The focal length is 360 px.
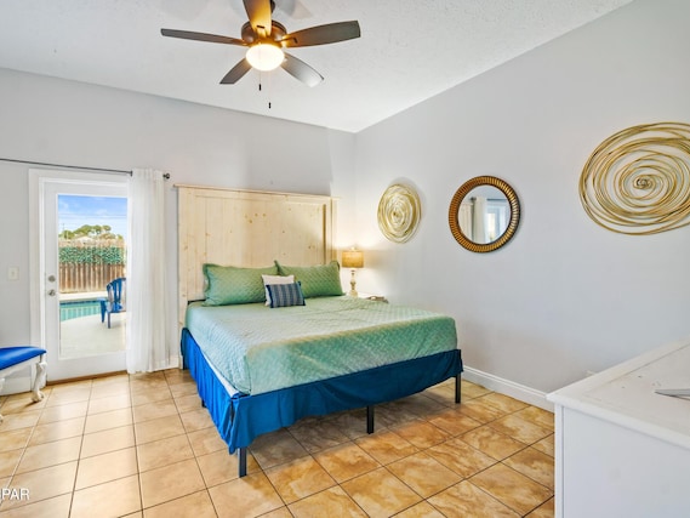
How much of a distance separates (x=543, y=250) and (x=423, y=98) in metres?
2.06

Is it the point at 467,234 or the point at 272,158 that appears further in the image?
the point at 272,158

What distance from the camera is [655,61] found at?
236 cm

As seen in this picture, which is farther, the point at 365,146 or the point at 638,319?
the point at 365,146

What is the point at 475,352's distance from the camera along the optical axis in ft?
11.6

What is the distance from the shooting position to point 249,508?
5.92ft

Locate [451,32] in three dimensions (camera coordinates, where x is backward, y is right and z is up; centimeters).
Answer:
(-271, 78, 167)

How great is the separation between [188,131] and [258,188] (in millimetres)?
975

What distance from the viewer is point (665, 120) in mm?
2315

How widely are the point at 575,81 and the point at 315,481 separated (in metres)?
3.23

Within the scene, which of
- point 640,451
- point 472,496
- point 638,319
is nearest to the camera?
point 640,451

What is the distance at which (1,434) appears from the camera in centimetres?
241

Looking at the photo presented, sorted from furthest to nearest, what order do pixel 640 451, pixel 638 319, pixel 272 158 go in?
pixel 272 158
pixel 638 319
pixel 640 451

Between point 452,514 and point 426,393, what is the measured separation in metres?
1.50

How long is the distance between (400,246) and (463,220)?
0.95 metres

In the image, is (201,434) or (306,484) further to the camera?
(201,434)

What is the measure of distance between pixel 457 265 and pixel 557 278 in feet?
3.09

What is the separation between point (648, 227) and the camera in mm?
2395

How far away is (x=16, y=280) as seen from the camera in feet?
10.3

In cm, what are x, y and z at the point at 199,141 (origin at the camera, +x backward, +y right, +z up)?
(-396, -163, 131)

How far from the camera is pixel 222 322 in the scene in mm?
2825

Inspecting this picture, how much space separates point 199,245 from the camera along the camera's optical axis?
3.94 m

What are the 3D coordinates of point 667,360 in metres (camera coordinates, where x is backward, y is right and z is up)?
(-1.38, 1.18, -0.37)
